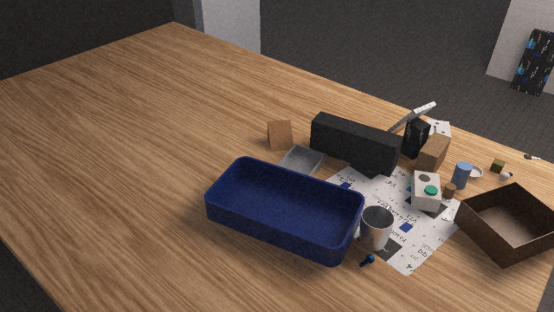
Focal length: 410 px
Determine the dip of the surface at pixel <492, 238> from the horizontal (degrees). 90°
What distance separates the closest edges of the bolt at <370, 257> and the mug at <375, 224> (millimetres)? 20 millimetres
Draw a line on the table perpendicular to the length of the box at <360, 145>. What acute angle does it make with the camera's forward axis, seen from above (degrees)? 31°
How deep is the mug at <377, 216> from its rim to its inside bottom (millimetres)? 81 millimetres
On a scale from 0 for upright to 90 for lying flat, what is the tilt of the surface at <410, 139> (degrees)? 0°
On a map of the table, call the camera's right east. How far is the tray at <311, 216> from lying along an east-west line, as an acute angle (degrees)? 26°
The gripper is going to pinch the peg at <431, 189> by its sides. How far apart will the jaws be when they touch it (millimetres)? 32 millimetres
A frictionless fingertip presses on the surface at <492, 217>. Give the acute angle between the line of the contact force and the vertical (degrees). 0°
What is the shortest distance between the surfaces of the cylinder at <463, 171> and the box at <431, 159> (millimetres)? 46 millimetres
